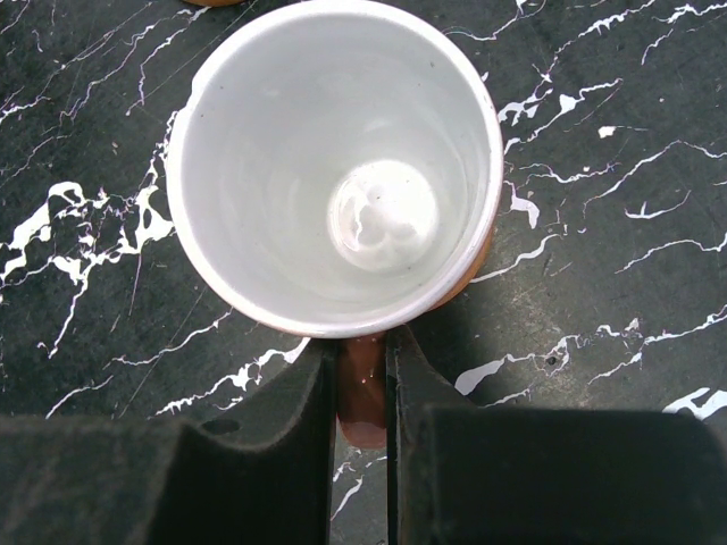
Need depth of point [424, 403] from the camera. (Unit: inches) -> About 3.3 inches.
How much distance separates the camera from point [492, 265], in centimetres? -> About 21.5 centimetres.
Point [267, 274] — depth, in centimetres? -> About 13.3 centimetres.
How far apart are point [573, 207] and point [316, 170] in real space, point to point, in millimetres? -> About 118 millimetres.
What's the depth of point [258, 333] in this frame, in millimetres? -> About 236 millimetres.
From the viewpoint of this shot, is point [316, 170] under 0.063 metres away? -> No.
